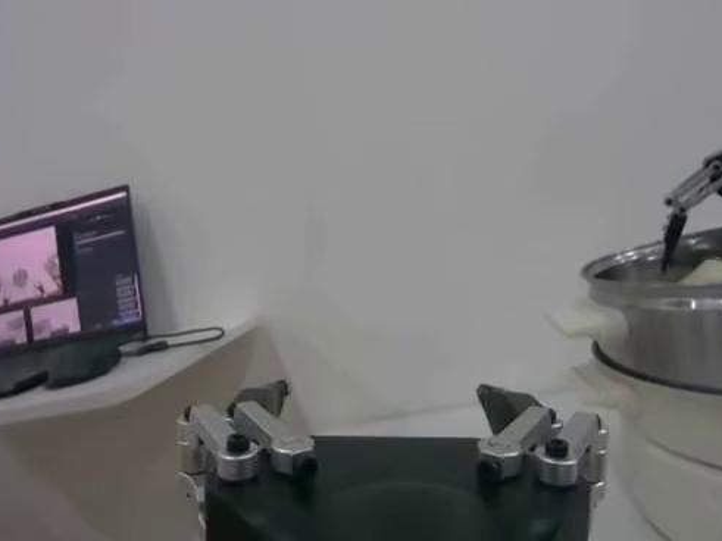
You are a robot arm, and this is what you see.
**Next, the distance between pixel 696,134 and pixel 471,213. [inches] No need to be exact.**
Straight line: 13 inches.

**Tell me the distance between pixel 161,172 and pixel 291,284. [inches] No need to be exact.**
12 inches

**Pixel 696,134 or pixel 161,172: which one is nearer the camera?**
That's pixel 696,134.

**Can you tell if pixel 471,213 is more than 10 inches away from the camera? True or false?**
True

